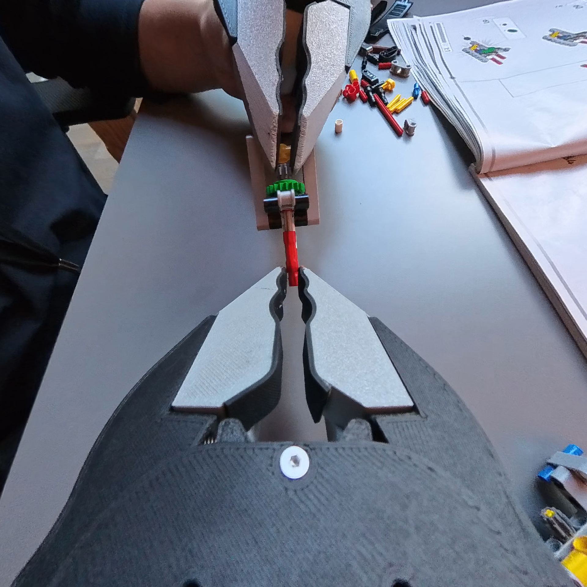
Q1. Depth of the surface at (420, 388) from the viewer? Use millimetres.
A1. 69 millimetres, roughly.

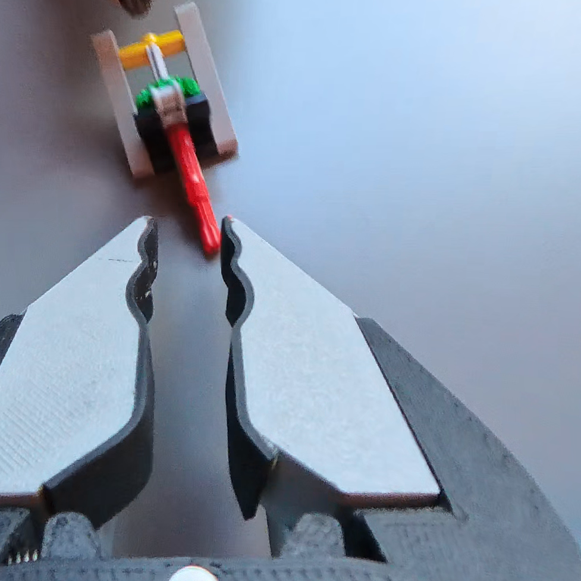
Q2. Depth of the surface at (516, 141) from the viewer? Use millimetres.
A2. 182 millimetres, roughly.

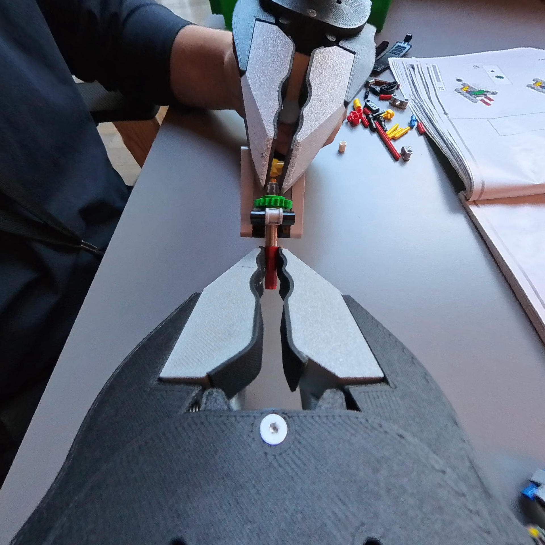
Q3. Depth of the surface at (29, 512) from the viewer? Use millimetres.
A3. 133 millimetres, roughly.

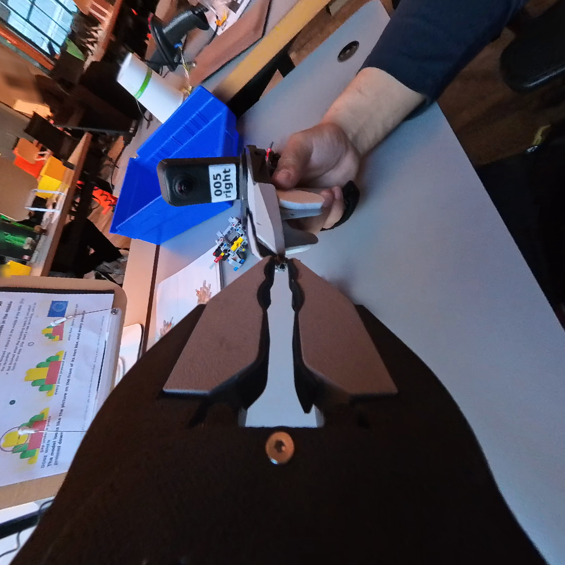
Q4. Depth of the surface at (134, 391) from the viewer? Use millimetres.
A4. 64 millimetres, roughly.

